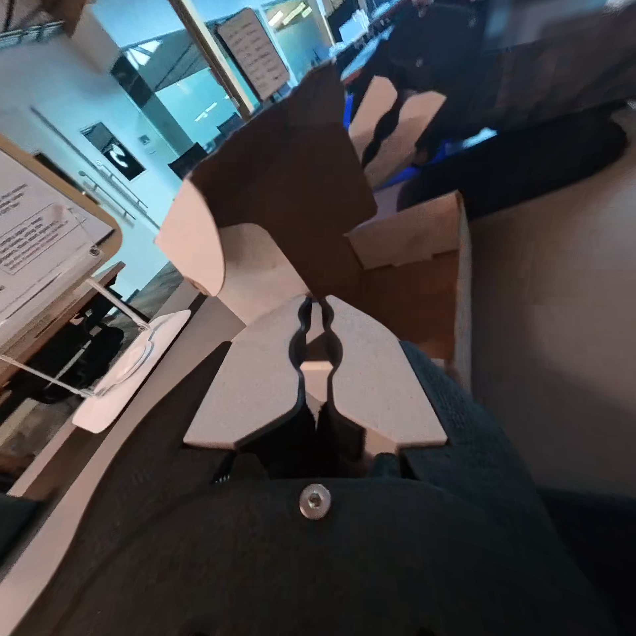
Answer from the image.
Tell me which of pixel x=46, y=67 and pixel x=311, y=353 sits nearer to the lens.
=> Pixel x=311, y=353
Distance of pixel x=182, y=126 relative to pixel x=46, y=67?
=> 1675mm
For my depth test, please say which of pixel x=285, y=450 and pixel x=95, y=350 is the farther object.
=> Pixel x=95, y=350
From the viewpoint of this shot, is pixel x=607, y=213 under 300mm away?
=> Yes
